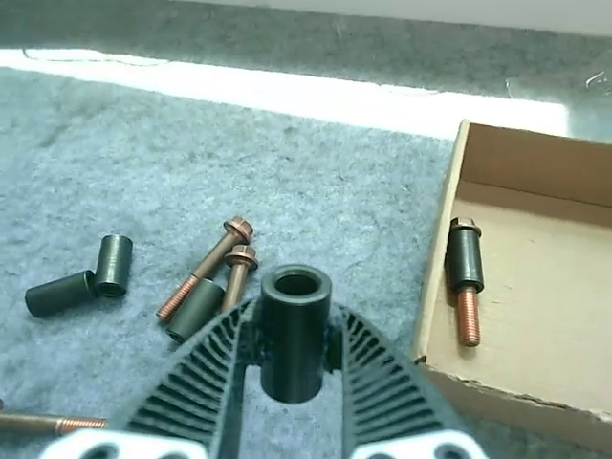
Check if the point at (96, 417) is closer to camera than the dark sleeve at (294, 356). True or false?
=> False
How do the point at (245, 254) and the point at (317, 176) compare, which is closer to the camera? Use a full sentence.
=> Of the point at (317, 176) and the point at (245, 254), the one nearer the lens is the point at (245, 254).
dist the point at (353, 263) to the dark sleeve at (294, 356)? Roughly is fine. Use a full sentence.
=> distance from the point at (353, 263) to the dark sleeve at (294, 356) is roughly 6 inches
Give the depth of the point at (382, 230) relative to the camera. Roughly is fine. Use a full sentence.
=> The z-distance from the camera to the point at (382, 230) is 11 inches.
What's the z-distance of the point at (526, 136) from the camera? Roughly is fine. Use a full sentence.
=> The camera sees the point at (526, 136) at a depth of 10 inches.
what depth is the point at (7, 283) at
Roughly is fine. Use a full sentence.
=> The estimated depth of the point at (7, 283) from the camera is 10 inches.
